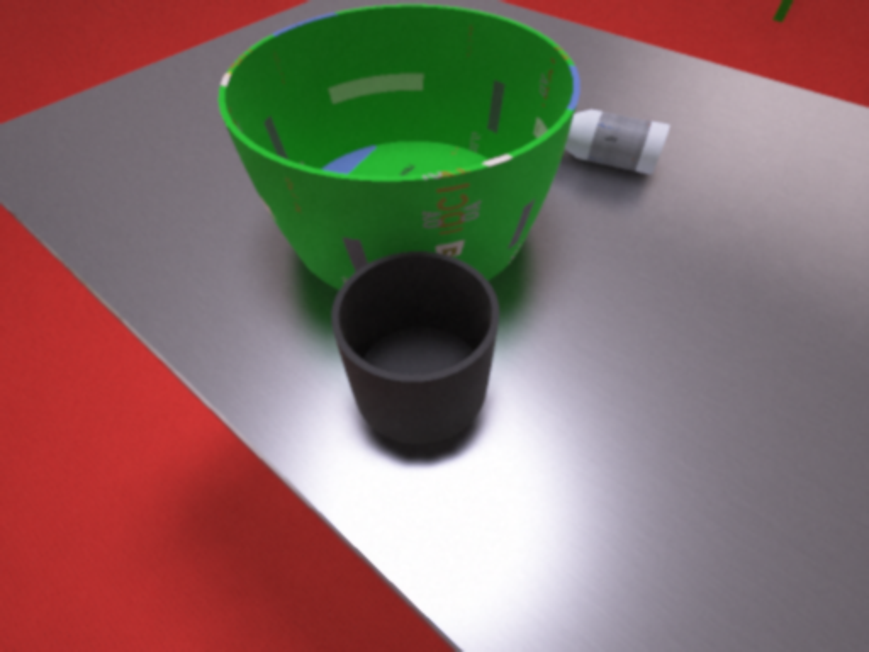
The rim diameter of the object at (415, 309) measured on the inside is 8.4 cm.
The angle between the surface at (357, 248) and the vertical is 8 degrees.
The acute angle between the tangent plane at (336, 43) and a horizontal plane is 86 degrees.
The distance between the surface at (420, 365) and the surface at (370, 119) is 26.8 cm.
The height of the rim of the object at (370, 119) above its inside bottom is 11.3 cm.
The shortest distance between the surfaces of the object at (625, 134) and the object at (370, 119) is 4.7 cm.
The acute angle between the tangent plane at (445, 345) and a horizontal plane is 0 degrees.
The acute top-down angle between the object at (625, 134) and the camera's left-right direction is 23 degrees.
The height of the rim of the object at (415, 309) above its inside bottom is 6.9 cm.
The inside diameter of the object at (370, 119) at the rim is 23.4 cm.
